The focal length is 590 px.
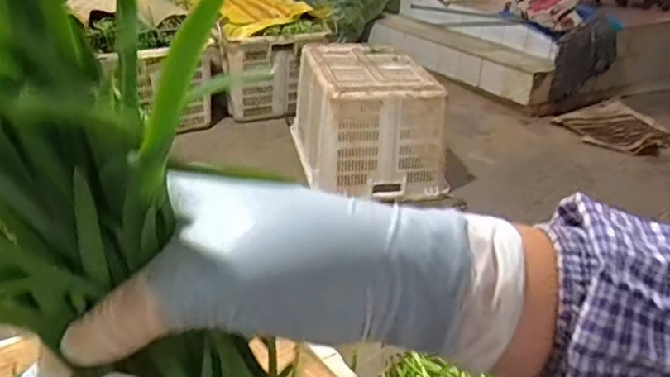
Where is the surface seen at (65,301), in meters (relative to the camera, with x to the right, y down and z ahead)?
(-0.092, 0.038, 0.200)

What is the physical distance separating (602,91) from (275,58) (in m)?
1.46

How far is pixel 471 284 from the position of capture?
21.5 centimetres

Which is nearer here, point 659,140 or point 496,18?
point 659,140

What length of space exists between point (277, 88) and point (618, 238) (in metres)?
2.08

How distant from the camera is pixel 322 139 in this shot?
174.7cm

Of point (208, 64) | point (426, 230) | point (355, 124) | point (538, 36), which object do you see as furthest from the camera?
point (538, 36)

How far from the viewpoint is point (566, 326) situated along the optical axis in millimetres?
219

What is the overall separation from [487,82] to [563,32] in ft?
1.31

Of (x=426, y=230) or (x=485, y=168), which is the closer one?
(x=426, y=230)

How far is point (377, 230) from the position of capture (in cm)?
21.1

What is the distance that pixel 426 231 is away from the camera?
0.709 feet

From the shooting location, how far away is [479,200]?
1.83m

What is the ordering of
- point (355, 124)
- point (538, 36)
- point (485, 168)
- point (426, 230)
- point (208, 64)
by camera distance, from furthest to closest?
point (538, 36)
point (208, 64)
point (485, 168)
point (355, 124)
point (426, 230)

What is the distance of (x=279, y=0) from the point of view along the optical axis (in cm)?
233.5

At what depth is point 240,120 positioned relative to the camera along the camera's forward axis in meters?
2.29

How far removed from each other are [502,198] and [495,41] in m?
1.08

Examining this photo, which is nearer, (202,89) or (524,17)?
(202,89)

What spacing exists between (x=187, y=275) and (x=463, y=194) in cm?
173.1

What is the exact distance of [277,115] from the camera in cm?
230.7

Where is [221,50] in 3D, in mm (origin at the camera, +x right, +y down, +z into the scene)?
(-414, -504, 2136)

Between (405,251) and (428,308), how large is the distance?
0.02 meters

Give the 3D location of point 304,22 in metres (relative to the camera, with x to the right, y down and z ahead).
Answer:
(-0.114, -0.626, 2.215)
